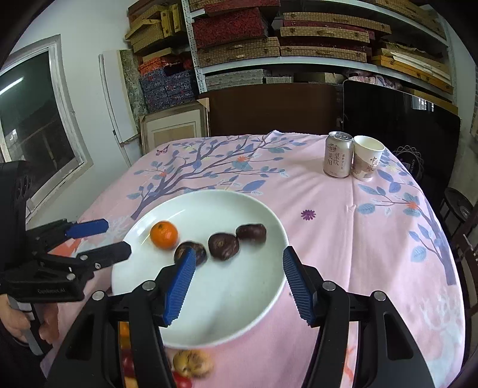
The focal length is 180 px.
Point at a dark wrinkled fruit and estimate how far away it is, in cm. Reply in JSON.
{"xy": [223, 245], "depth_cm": 23.4}
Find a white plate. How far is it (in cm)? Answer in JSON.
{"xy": [229, 295], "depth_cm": 20.3}
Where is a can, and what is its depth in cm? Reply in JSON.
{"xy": [339, 144], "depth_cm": 31.6}
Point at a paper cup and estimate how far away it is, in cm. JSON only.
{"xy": [367, 148], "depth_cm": 28.3}
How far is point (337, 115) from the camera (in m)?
0.90
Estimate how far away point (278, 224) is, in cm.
24.1
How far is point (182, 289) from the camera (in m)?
0.09
